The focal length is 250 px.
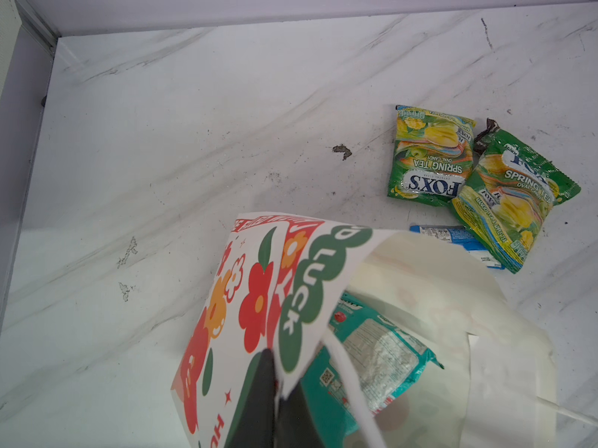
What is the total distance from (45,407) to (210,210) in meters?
0.329

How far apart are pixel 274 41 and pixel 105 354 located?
1.855ft

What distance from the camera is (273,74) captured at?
460 mm

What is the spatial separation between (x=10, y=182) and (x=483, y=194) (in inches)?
28.35

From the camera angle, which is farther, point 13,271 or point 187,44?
point 187,44

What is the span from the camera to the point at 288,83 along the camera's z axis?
457 mm

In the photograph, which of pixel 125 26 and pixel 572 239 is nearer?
pixel 572 239

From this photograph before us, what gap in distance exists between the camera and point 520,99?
478 mm

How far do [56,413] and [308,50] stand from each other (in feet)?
2.169

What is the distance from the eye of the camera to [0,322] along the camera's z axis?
13.02 inches

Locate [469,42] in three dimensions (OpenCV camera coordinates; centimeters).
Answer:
(32.0, -32.3, 50.3)

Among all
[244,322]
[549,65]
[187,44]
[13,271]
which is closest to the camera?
[244,322]

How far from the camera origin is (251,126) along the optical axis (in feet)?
1.415

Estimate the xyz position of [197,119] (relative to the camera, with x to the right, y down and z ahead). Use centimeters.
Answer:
(-17.9, -17.3, 42.8)

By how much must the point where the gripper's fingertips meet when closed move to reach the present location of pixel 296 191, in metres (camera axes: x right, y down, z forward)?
(0.003, -0.099, 0.314)

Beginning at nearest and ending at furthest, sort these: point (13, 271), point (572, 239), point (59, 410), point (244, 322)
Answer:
point (244, 322) < point (59, 410) < point (13, 271) < point (572, 239)

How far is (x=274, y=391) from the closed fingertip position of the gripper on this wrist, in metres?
0.022

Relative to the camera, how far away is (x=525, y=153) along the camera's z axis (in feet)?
1.351

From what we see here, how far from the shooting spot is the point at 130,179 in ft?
1.292

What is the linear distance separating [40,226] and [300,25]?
56.4cm

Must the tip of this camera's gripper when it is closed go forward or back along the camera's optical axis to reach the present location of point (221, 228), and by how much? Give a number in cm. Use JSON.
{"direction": "forward", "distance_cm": 29.1}

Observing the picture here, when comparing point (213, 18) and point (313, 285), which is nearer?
point (313, 285)

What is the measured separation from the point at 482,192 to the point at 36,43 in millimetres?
809

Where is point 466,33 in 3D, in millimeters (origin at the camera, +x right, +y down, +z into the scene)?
(317, -342, 508)

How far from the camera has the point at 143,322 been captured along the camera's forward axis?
13.61 inches

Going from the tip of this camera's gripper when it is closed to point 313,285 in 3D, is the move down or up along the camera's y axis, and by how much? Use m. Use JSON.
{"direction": "up", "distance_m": 0.030}

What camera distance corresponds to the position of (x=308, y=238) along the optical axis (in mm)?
104
